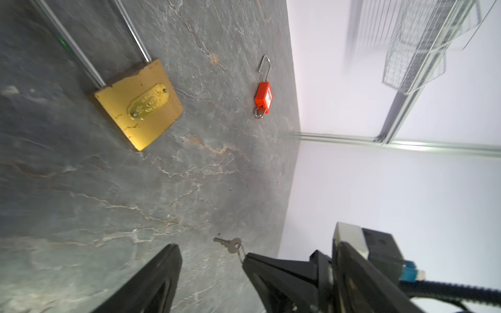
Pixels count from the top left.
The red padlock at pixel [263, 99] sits 281 millimeters from the gripper's fingertips.
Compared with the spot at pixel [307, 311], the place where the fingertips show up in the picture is higher.
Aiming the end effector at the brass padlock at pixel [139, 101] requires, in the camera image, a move up.
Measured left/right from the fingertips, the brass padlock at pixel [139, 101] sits 80 millimeters to the left.
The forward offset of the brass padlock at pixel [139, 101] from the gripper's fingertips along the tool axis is 69 millimeters.
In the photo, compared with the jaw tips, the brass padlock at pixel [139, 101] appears higher.
